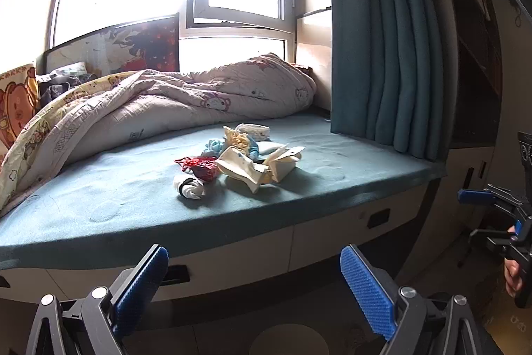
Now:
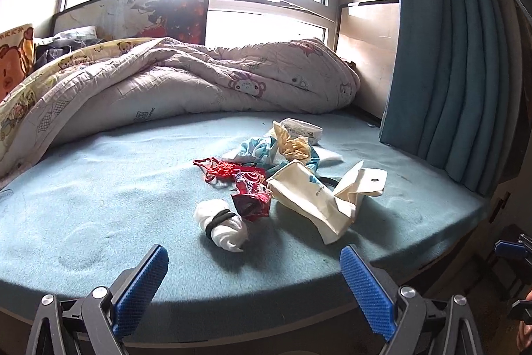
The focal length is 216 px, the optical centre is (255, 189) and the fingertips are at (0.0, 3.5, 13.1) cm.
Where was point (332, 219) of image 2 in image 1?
[253, 176]
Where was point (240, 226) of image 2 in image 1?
[197, 184]
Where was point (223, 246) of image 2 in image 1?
[188, 196]
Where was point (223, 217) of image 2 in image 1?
[188, 181]
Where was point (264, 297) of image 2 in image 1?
[211, 220]
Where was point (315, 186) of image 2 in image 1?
[241, 158]
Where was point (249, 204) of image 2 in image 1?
[203, 174]
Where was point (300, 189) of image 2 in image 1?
[235, 162]
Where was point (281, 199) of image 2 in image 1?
[224, 170]
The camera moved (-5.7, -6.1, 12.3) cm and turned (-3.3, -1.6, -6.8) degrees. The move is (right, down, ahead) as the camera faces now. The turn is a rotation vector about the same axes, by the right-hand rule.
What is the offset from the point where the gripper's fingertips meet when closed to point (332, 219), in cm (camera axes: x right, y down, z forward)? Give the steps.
Same point in image 1: (253, 176)
Lens distortion: small
Without the rotation = (253, 176) rotated by (3.3, 1.6, 6.8) degrees = (261, 164)
Parallax in x = 261 - 332 = -71 px
Pixels from centre = 261 - 255 = 6 px
Depth = (focal length * move right - pixels from centre * move ahead) / parallax = (216 * (-5.7) - 6 * 12.3) / (-71) = (-1231.2 - 73.8) / (-71) = -1305 / (-71) = 18.4 cm
Right of the camera: about 6.9 cm
Down from the camera: about 2.7 cm
Offset = (right, down, depth) - fingertips = (6.9, 2.7, 18.4) - (0.0, 3.5, 13.1) = (6.9, -0.8, 5.3) cm
Would the fingertips close on that exact spot? no
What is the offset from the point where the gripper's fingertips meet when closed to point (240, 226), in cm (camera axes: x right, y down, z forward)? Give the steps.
Same point in image 1: (197, 184)
Lens distortion: small
Without the rotation = (197, 184) rotated by (3.3, 1.6, 6.8) degrees = (205, 165)
Parallax in y = 165 - 226 = -61 px
Pixels from centre = 165 - 189 = -24 px
Depth = (focal length * move down - pixels from centre * move ahead) / parallax = (216 * (-6.1) - (-24) * 12.3) / (-61) = (-1317.6 - (-295.2)) / (-61) = -1022.4 / (-61) = 16.8 cm
Right of the camera = (x - centre x) * depth / focal length = (240 - 255) * 16.8 / 216 = -1.2 cm
Down from the camera = (y - centre y) * depth / focal length = (226 - 189) * 16.8 / 216 = 2.9 cm
Offset = (right, down, depth) - fingertips = (-1.2, 2.9, 16.8) - (0.0, 3.5, 13.1) = (-1.2, -0.6, 3.7) cm
Would the fingertips close on that exact spot? no
